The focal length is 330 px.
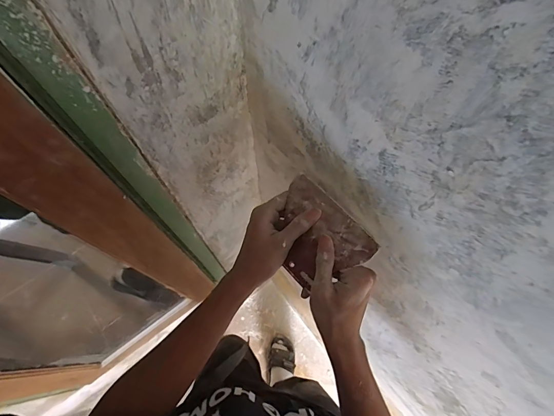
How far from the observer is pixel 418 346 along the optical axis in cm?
44.4

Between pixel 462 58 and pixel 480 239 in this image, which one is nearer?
pixel 462 58

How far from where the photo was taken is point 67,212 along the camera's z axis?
34.2 cm

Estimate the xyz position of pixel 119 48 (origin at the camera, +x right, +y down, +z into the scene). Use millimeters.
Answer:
(-122, -124, 260)

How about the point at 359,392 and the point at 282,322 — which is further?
the point at 282,322

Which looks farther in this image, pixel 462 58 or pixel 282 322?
pixel 282 322

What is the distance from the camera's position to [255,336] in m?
1.402

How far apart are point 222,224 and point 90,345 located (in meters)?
1.105

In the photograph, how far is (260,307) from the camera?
143.8 centimetres

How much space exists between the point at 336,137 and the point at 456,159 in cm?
11.7

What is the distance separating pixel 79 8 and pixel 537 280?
1.109 feet

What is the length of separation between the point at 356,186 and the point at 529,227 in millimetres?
154

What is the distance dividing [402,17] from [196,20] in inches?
7.30

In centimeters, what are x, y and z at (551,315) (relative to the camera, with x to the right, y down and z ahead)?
(17.3, 6.8, 21.1)

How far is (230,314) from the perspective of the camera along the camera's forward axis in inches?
15.78

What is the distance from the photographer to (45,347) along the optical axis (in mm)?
1380

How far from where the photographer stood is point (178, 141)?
0.390 meters

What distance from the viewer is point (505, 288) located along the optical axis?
0.759 ft

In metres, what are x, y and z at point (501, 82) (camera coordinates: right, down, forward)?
(0.101, -0.056, 0.150)

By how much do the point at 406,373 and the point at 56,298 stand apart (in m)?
1.426

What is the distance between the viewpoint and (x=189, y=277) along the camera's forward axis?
2.344ft

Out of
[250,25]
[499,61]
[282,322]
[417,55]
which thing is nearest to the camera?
[499,61]

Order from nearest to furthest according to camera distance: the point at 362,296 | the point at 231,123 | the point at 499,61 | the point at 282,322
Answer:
1. the point at 499,61
2. the point at 362,296
3. the point at 231,123
4. the point at 282,322
